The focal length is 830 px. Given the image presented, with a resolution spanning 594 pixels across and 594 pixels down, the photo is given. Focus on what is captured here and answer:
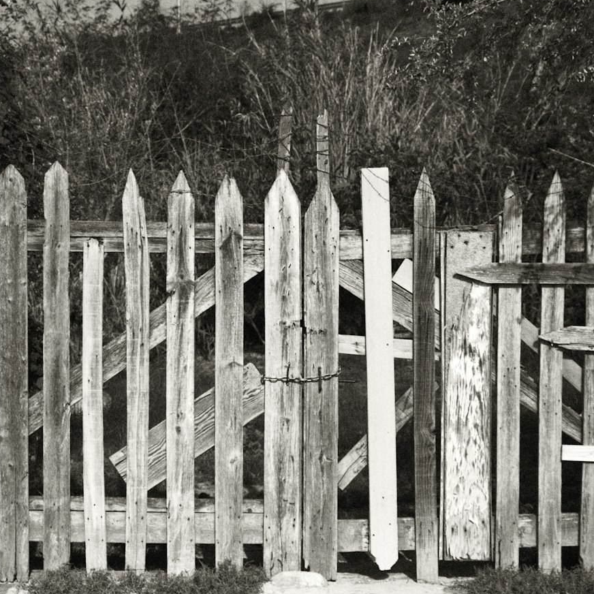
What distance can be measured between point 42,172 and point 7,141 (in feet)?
1.24

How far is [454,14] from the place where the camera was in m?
4.94

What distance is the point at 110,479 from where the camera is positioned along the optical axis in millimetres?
5351

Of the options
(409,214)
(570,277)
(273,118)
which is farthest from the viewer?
(273,118)

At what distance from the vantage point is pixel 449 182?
8557 millimetres

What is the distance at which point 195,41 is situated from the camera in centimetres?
1675

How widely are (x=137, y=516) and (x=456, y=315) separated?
1.70m

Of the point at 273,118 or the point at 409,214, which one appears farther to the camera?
the point at 273,118

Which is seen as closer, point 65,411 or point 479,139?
point 65,411

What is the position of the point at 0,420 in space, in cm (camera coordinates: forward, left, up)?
(370, 133, -56)

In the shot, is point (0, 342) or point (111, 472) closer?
point (0, 342)

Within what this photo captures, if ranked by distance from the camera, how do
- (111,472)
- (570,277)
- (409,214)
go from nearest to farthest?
(570,277)
(111,472)
(409,214)

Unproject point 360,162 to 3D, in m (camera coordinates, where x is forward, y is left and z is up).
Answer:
(8.75, -0.67, 1.42)

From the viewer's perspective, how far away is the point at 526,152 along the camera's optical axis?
8.94 meters

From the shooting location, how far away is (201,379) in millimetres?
7646

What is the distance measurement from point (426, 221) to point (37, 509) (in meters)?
2.21

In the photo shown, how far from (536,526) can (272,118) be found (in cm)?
747

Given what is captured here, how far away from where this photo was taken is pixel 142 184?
959cm

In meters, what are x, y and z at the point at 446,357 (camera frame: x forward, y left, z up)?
(3.75, -0.67, -0.27)

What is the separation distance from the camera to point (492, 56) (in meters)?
5.52

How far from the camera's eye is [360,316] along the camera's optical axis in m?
8.44

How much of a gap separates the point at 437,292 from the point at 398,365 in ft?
14.2

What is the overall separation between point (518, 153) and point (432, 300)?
227 inches
